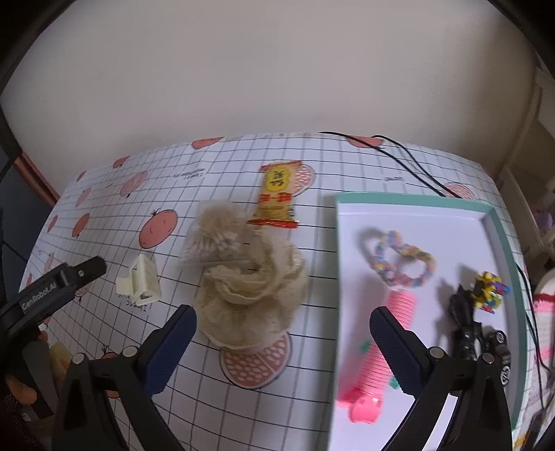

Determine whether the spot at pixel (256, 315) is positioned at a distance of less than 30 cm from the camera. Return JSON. {"value": true}
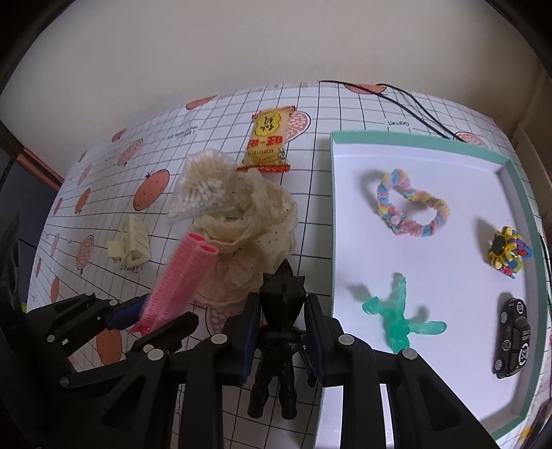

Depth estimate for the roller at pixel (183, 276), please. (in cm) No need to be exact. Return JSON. {"value_cm": 12}
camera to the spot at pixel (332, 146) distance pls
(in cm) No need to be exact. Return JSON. {"value_cm": 16}
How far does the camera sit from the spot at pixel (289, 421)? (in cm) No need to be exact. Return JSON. {"value_cm": 12}
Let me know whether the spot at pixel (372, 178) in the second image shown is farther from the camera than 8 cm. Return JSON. {"value": true}
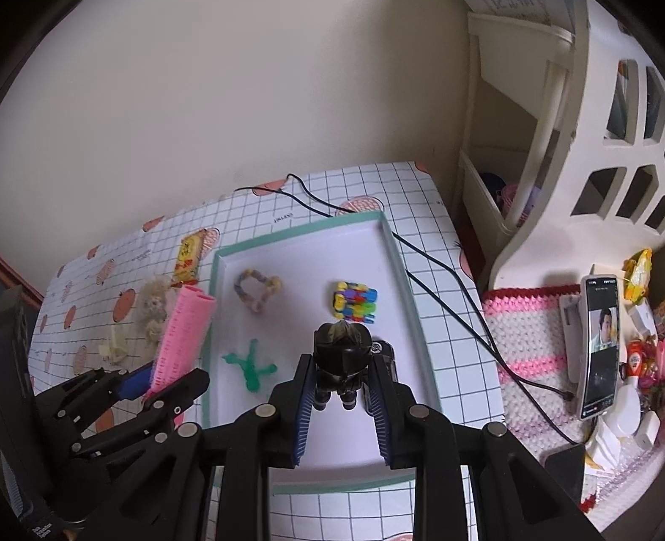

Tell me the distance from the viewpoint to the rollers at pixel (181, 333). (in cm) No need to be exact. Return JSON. {"value_cm": 14}
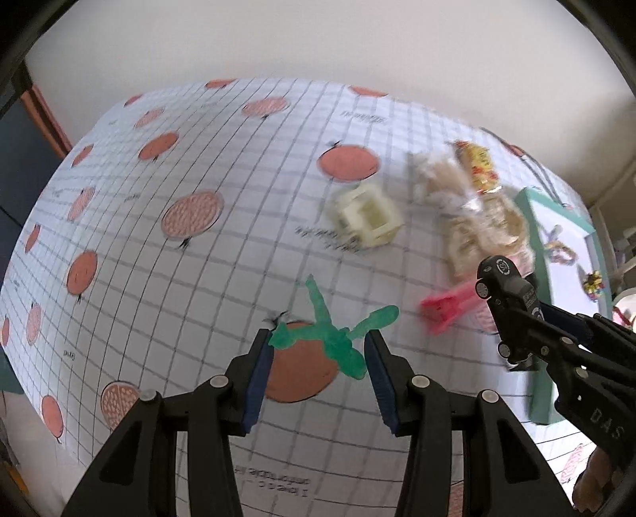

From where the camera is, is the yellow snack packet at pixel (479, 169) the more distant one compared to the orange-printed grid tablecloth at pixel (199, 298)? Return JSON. {"value": true}
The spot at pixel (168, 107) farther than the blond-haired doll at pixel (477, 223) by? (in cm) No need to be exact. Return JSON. {"value_cm": 14}
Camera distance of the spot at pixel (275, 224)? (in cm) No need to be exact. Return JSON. {"value_cm": 23}
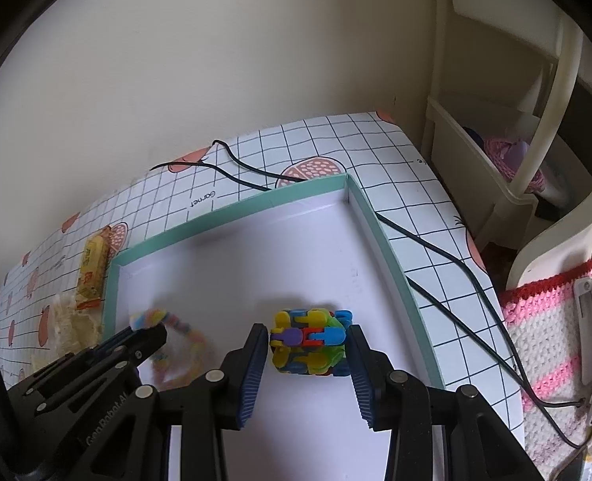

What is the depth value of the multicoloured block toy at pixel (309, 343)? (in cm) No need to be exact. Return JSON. {"value_cm": 10}
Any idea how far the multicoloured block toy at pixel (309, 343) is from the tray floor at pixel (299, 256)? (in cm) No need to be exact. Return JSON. {"value_cm": 9}
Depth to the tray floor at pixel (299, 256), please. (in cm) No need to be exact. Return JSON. {"value_cm": 18}
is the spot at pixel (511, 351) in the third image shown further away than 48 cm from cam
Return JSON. {"value": false}
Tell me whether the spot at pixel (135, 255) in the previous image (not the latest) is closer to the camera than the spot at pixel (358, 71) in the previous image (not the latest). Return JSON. {"value": true}
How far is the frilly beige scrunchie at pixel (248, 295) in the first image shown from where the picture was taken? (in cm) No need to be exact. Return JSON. {"value_cm": 17}
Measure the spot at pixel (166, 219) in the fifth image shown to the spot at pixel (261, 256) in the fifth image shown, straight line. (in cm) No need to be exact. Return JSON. {"value_cm": 13}
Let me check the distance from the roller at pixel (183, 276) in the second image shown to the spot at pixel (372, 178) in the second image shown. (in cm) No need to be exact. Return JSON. {"value_cm": 17}
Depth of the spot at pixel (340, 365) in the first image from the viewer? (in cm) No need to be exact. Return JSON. {"value_cm": 15}
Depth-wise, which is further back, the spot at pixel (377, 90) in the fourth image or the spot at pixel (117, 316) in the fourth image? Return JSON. {"value": "spot at pixel (377, 90) in the fourth image"}
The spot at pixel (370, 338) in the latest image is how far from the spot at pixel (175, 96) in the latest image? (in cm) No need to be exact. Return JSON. {"value_cm": 37}
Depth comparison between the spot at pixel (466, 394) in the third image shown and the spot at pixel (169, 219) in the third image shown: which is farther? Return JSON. {"value": "spot at pixel (169, 219) in the third image shown"}
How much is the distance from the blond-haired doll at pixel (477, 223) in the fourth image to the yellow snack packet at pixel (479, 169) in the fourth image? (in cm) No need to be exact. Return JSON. {"value_cm": 10}
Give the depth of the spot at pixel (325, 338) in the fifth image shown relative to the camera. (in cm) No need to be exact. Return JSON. {"value_cm": 10}
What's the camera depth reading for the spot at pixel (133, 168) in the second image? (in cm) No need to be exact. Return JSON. {"value_cm": 29}
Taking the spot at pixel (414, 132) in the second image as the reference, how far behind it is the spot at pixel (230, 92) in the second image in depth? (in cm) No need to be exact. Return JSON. {"value_cm": 11}
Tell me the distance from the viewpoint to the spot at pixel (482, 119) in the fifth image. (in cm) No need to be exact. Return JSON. {"value_cm": 28}
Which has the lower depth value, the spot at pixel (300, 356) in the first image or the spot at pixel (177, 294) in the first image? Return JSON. {"value": "spot at pixel (300, 356) in the first image"}
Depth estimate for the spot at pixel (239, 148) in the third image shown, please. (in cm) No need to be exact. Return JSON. {"value_cm": 43}
